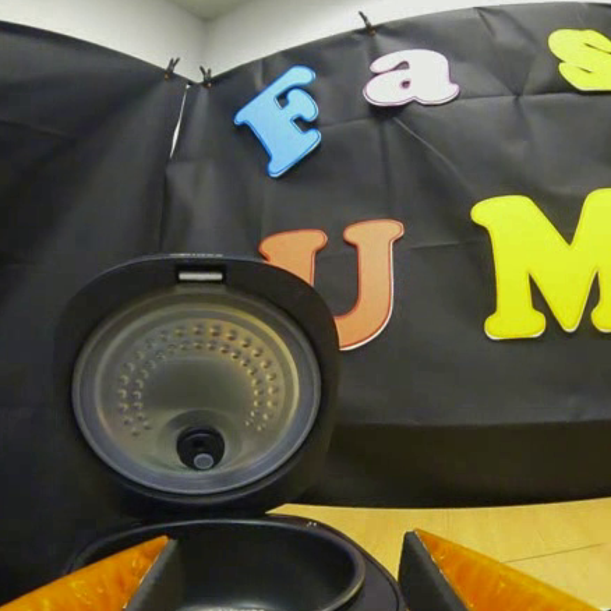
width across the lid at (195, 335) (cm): 20.2
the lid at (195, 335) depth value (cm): 30.6
